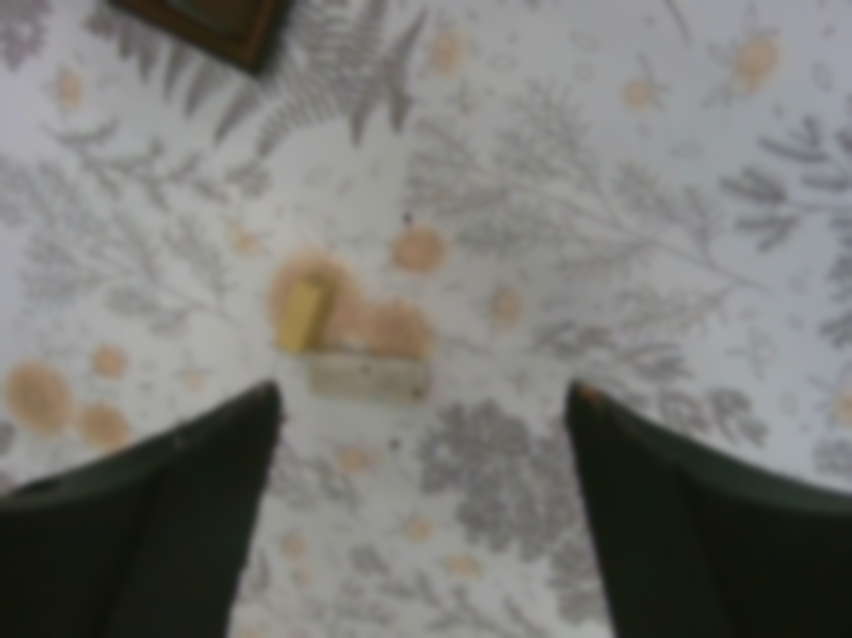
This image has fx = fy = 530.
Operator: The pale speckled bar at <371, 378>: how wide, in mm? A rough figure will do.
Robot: About 22 mm.
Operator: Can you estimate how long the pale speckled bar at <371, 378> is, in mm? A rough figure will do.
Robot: About 54 mm.
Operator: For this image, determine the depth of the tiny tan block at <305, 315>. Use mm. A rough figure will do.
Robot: About 221 mm.
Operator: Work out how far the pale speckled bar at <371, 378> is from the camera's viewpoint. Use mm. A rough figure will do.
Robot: About 232 mm.
